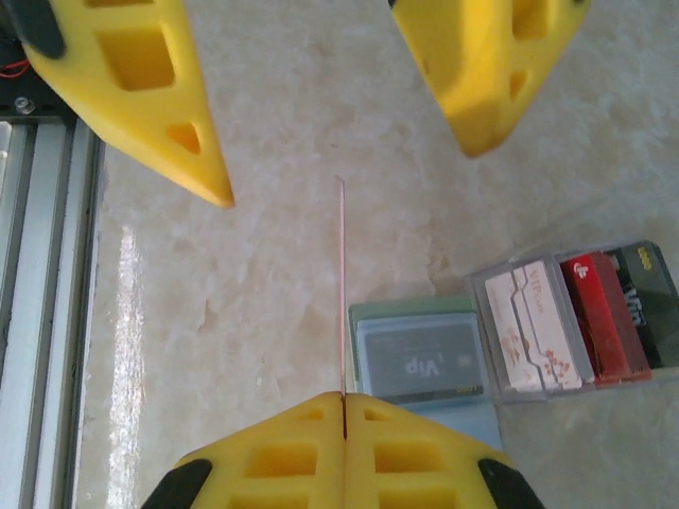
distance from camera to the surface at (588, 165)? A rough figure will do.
About 40cm from the camera.

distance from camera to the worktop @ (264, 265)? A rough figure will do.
I'd say 33cm.

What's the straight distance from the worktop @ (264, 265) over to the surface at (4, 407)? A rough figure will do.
Best guess: 20cm.

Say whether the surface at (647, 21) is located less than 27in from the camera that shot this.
yes

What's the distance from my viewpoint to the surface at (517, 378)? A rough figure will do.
Looks like 31cm.

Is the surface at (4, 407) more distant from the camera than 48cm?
no

